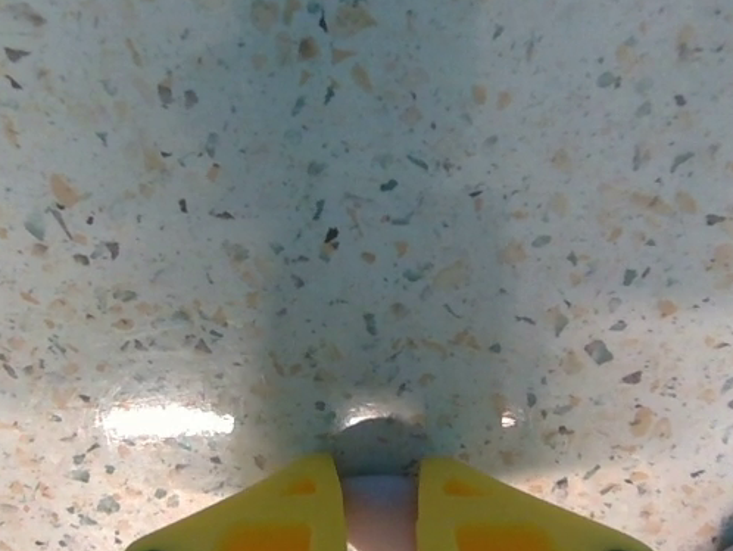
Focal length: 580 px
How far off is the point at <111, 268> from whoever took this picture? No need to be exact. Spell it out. Eighty-two millimetres.
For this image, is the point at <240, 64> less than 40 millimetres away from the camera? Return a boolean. False
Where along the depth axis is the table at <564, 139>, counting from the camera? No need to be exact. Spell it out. Seventy-seven millimetres.
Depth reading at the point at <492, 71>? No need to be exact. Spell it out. Seventy-four millimetres.
